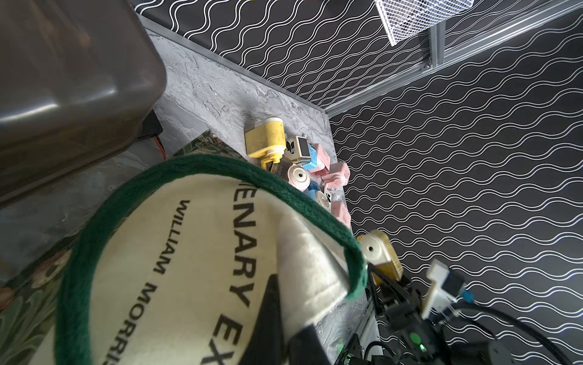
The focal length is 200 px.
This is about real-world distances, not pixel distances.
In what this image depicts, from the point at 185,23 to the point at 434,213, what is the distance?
853 mm

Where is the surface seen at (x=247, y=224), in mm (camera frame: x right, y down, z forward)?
(-22, 24, 110)

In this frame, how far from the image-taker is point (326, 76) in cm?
65.2

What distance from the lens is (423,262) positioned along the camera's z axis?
717 millimetres

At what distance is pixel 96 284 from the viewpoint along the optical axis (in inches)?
4.14

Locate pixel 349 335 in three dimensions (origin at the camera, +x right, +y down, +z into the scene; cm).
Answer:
(19.0, 46.1, 63.1)

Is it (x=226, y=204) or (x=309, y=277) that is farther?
(x=226, y=204)

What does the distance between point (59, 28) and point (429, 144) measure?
0.861 m

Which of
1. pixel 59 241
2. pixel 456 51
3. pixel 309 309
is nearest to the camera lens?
pixel 309 309

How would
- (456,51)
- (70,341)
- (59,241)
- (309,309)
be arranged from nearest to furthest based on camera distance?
(309,309), (70,341), (59,241), (456,51)

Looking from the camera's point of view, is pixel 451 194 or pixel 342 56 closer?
pixel 342 56

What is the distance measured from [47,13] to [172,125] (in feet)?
0.861

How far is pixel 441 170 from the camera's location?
69.0cm

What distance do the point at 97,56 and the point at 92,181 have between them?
0.212m

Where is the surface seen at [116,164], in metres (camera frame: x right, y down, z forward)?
(-0.214, -0.013, 0.254)

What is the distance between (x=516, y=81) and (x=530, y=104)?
0.072 meters

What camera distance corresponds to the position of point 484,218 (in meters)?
0.624

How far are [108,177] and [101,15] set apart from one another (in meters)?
0.215

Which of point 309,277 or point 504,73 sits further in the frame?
point 504,73

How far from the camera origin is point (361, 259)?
94mm

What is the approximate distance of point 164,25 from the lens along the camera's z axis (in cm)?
36.1

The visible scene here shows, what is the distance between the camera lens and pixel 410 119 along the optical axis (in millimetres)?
749

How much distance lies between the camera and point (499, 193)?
606 mm
